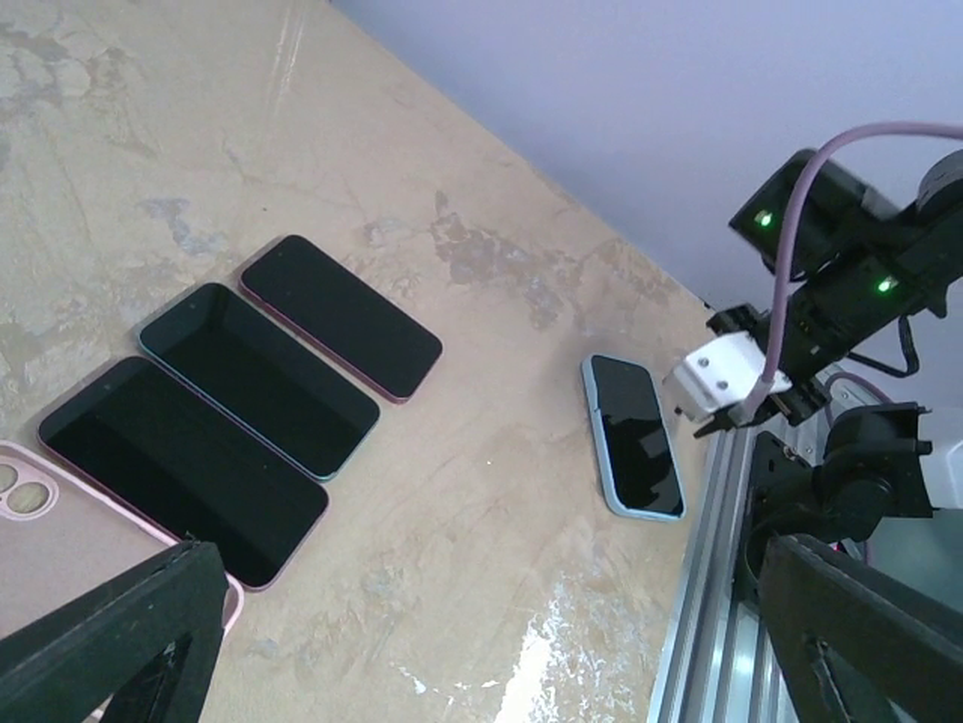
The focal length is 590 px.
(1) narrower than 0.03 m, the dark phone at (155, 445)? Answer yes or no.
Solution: no
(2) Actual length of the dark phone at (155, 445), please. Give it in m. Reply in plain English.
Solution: From one end to the other, the dark phone at (155, 445) is roughly 0.146 m.
